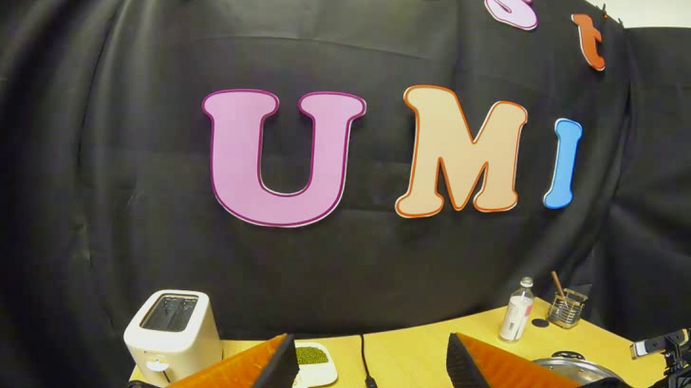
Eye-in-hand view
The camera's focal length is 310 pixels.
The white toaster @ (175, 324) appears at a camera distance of 14.6 in.
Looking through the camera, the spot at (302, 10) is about 20.0 in away.
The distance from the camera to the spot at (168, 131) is 19.6 in.
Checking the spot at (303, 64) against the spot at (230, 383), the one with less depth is the spot at (230, 383).
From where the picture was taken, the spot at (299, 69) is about 20.6 in away.
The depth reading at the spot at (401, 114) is 22.3 in.
